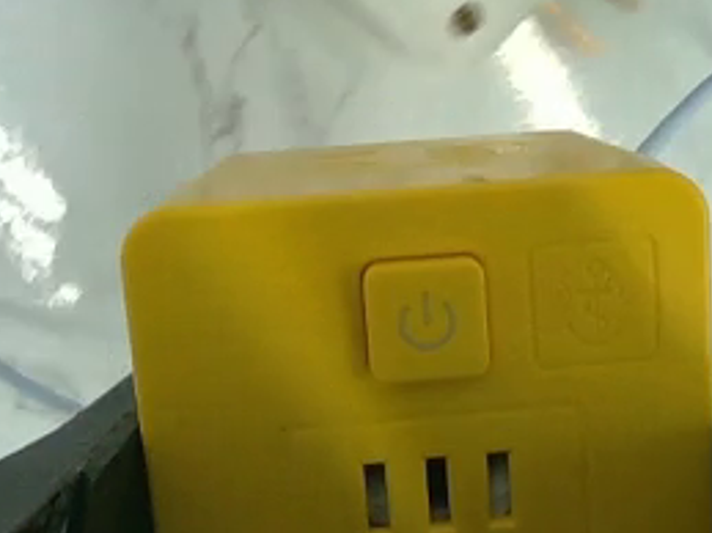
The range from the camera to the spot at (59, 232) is 22.1 cm.
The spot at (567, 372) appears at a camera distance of 10.7 cm.
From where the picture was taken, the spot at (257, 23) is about 21.5 cm away.
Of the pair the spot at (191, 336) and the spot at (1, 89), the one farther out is the spot at (1, 89).
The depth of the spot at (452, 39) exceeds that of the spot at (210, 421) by 9.8 cm.
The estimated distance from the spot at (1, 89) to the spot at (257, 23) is 5.0 cm.
